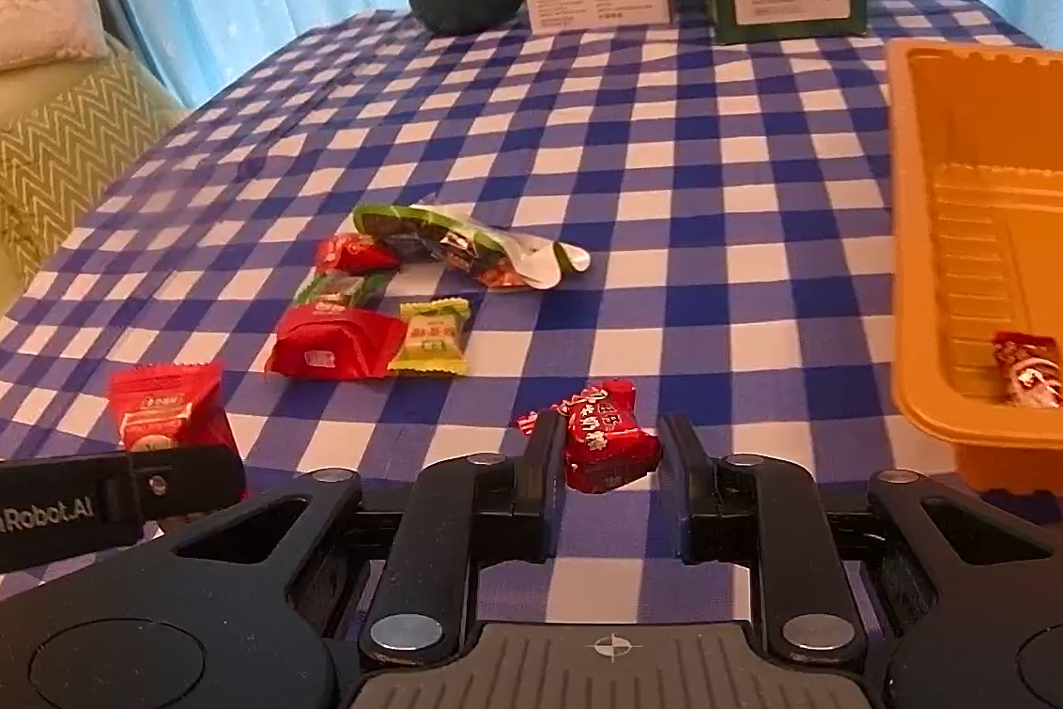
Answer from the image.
If a tool sweeps the yellow-green candy at (433, 337) leftward in the camera image, does the yellow-green candy at (433, 337) get closer to the small red wrapped candy at (609, 434)? Return JSON.
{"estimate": "no"}
Suppose the small red wrapped candy at (609, 434) and the red pouch were aligned directly in front of the lens, one behind the other. Which would be hidden, the red pouch or the small red wrapped candy at (609, 434)? Return JSON.
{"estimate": "the red pouch"}
Say someone nudges the red pouch straight toward the middle of the picture. Would it slide left or right? Return JSON.
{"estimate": "right"}
If the arm drove the camera straight at either of the long green packet at (473, 246) or the small red wrapped candy at (609, 434) at the same speed, which would leave more time to stop before impact? Return JSON.
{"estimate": "the long green packet"}
Rotate the picture 90 degrees anticlockwise: which edge, bottom or top, is the red pouch now closer to? Return JSON.
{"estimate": "bottom"}
